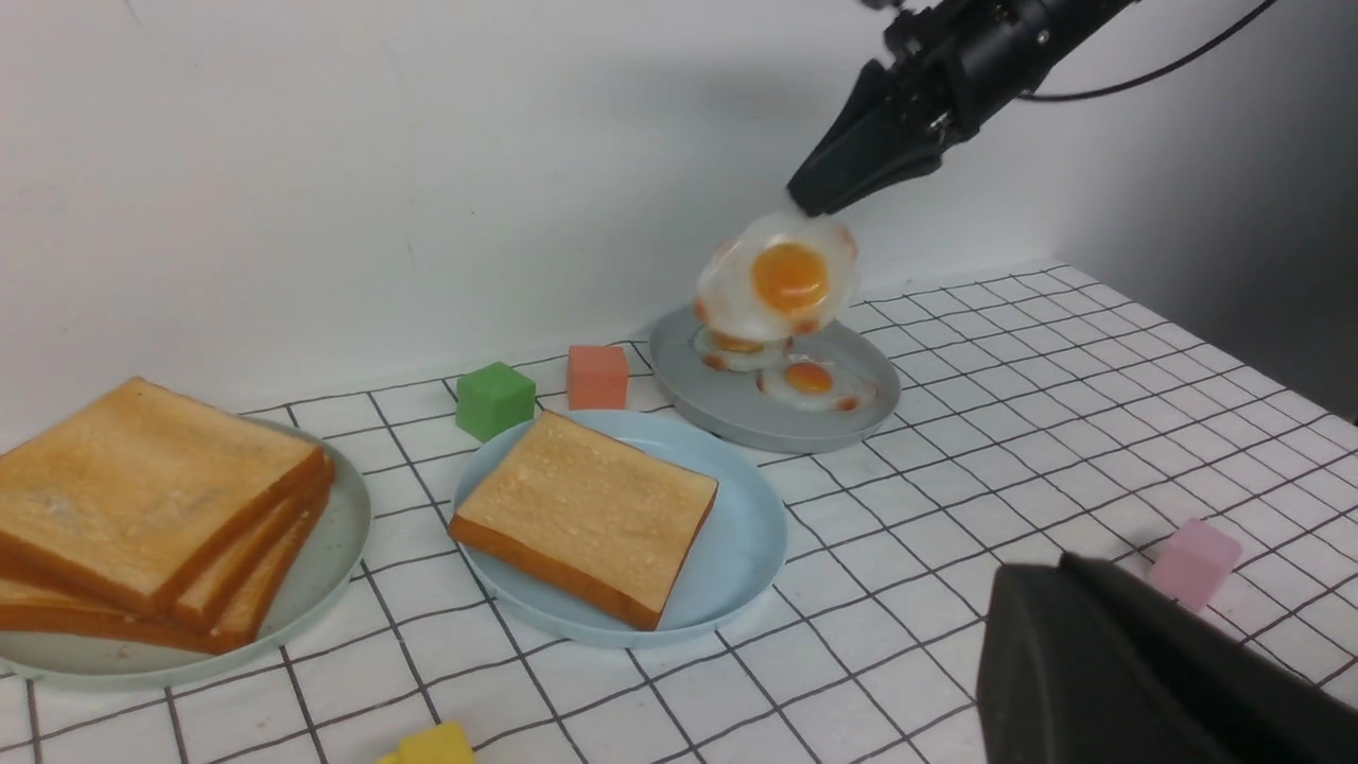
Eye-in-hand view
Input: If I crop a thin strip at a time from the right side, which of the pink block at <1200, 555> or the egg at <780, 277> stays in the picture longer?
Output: the egg
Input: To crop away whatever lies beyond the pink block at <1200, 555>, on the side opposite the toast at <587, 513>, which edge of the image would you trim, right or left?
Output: right
